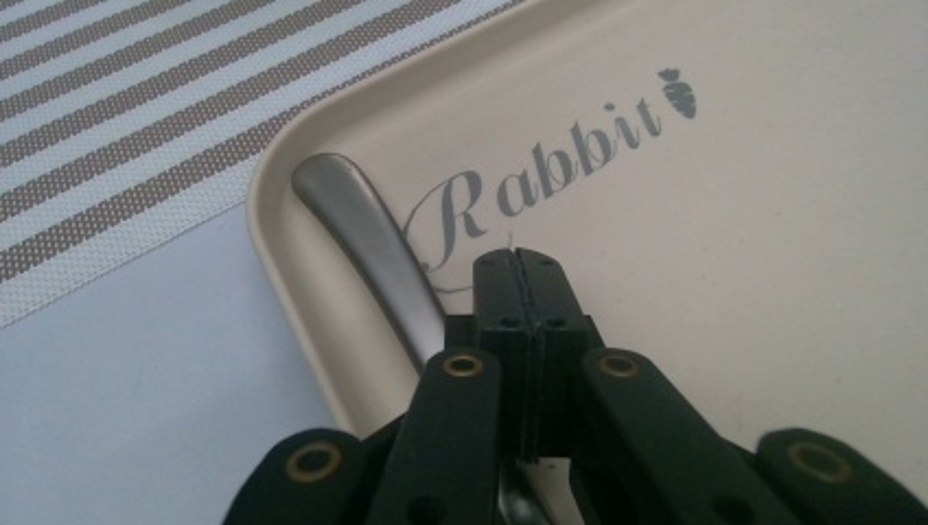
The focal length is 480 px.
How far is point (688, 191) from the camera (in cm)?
12.6
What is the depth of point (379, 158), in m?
0.14
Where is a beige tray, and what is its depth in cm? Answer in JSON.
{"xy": [736, 239], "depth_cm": 11.9}
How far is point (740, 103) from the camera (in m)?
0.14
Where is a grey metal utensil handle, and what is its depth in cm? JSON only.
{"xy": [333, 189], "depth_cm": 12.9}
